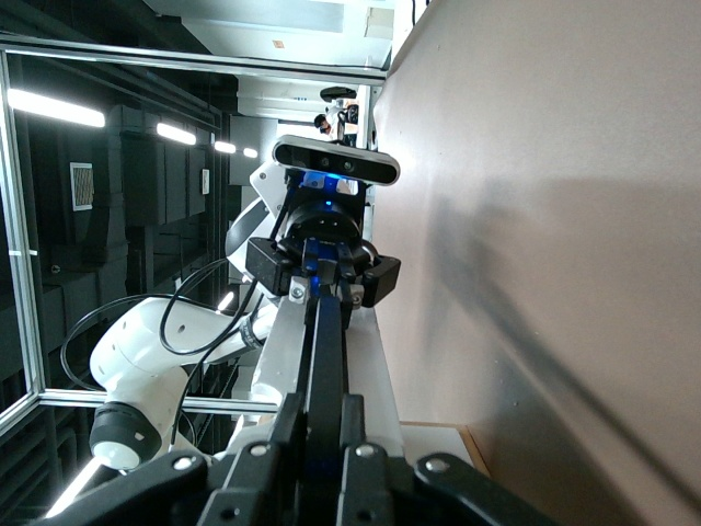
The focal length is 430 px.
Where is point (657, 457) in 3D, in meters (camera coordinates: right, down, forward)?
(0.136, 0.086, 0.187)

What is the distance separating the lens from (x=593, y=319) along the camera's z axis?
0.239 m

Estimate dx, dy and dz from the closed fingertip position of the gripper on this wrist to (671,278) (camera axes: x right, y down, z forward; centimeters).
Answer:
(15.1, -5.3, 2.1)

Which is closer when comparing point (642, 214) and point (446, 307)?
point (642, 214)

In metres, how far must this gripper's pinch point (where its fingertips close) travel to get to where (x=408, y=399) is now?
0.582

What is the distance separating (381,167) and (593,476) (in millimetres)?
243

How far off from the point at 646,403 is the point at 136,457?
0.639 m

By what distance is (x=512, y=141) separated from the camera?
0.363 m

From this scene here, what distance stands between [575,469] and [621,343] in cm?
8.6

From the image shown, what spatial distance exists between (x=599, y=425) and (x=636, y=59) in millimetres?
193

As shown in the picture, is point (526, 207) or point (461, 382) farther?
point (461, 382)

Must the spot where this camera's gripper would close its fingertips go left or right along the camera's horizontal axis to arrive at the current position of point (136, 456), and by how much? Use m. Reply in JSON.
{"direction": "left", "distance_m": 0.299}

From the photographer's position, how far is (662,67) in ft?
0.653

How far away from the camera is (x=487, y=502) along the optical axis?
9.5 centimetres

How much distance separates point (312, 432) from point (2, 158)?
159.0cm

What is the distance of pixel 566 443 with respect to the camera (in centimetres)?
25.6

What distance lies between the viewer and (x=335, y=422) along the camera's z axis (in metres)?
0.150

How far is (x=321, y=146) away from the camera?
331 millimetres

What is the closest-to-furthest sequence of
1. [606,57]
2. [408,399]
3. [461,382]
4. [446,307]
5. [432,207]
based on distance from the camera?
[606,57] → [461,382] → [446,307] → [432,207] → [408,399]

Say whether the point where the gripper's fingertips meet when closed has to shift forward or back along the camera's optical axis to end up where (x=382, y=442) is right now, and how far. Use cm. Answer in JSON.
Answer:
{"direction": "forward", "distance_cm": 2.6}

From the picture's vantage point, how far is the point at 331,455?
13.7 cm

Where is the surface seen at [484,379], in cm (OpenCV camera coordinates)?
(12.2, 10.7, 39.2)

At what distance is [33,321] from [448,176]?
1.508 metres

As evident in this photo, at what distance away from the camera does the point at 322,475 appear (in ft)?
0.430

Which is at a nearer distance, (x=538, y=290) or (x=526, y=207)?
(x=538, y=290)

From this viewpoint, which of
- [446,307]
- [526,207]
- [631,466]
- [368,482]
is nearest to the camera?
[368,482]

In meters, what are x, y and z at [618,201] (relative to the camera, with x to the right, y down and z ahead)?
(0.141, -0.034, 0.223)
